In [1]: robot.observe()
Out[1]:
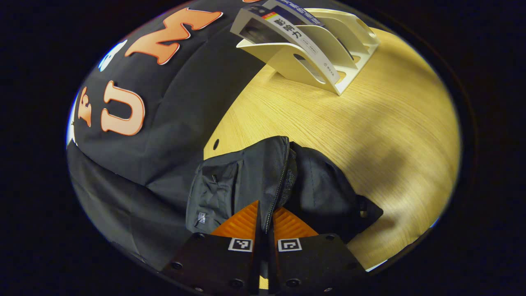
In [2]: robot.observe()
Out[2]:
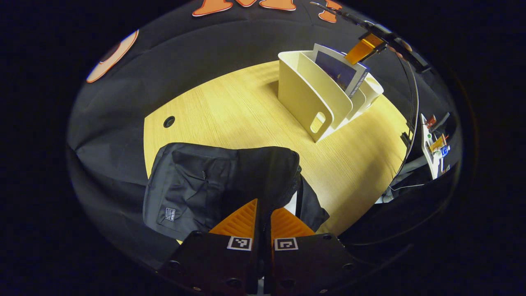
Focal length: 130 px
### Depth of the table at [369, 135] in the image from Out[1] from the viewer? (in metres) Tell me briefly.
Looks like 0.148 m.

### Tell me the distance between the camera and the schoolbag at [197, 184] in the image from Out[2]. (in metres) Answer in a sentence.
The schoolbag at [197, 184] in the image from Out[2] sits about 0.286 m away.

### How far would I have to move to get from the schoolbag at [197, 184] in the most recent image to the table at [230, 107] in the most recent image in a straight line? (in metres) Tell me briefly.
Around 0.317 m.

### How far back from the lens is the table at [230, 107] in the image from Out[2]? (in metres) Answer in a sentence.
It's about 0.440 m away.

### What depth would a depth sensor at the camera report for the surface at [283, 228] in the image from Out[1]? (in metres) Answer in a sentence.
I'd say 0.088 m.

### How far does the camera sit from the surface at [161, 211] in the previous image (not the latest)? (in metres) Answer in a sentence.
It's about 0.584 m away.

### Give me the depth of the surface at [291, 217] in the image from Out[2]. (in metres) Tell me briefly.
Roughly 0.101 m from the viewpoint.

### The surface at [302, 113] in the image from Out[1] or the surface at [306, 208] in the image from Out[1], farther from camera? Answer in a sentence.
The surface at [302, 113] in the image from Out[1] is deeper.

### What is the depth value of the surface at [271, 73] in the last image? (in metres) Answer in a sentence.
It's 0.512 m away.

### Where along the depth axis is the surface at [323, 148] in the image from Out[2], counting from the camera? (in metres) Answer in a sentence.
It's roughly 0.374 m from the lens.

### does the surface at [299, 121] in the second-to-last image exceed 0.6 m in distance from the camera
No.

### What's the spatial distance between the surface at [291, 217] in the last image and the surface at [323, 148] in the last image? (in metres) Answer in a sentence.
My estimate is 0.325 m.

